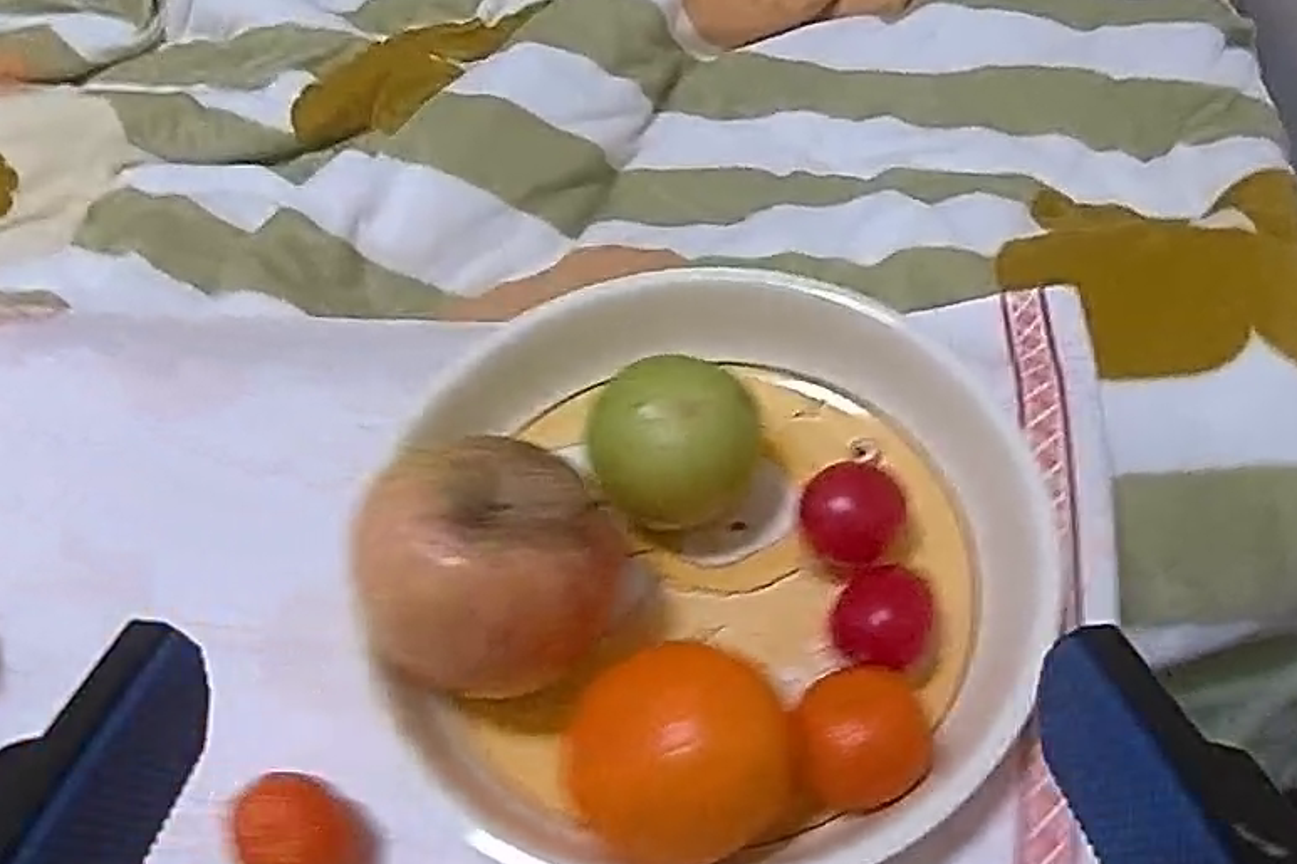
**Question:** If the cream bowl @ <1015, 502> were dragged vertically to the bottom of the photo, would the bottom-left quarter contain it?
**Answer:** no

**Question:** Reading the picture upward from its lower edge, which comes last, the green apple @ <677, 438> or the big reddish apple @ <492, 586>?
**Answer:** the green apple

